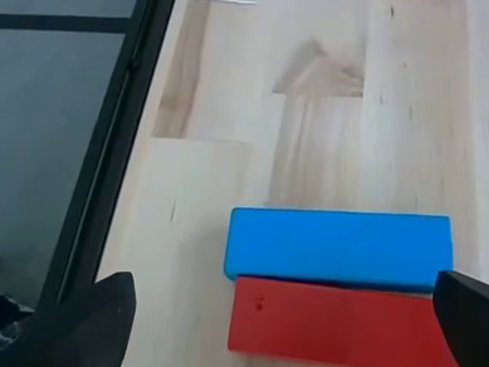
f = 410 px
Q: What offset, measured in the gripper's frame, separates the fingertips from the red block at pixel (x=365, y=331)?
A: right: 24 mm / down: 21 mm / forward: 12 mm
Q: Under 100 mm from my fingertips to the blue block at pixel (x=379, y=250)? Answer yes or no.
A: yes
